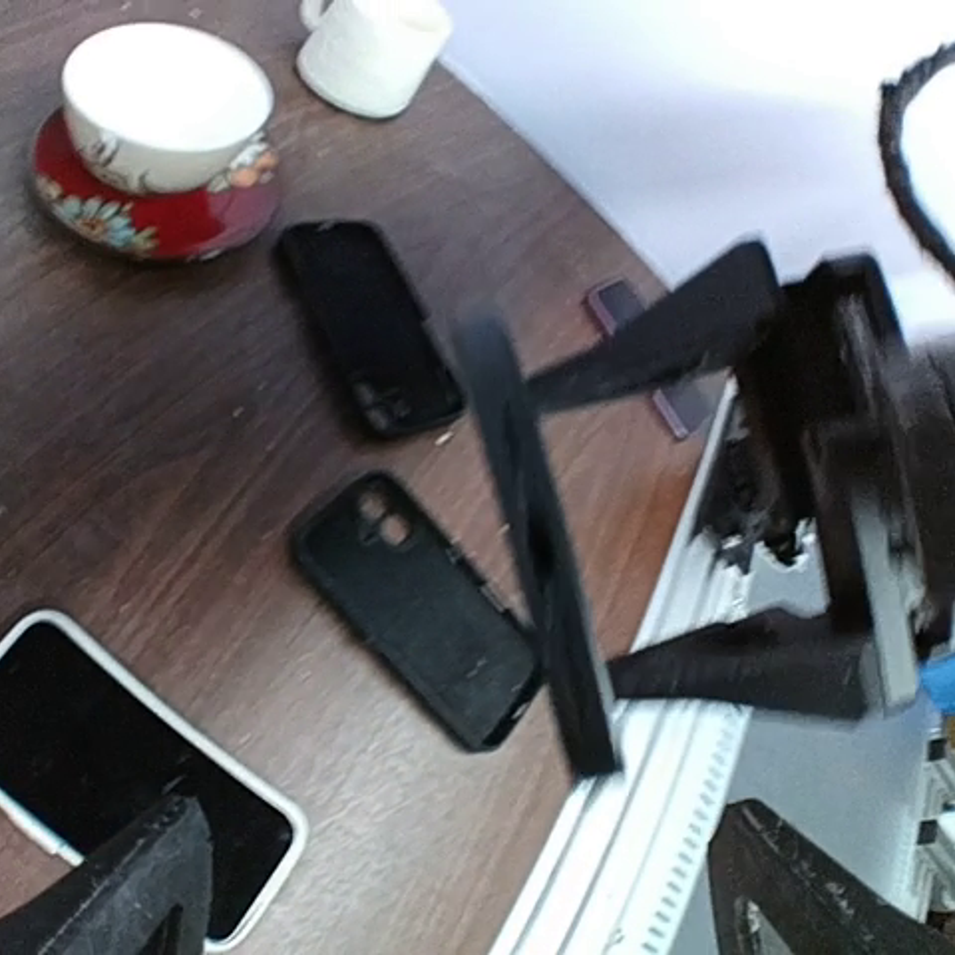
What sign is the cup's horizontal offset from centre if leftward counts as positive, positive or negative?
positive
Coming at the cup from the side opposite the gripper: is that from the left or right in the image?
left
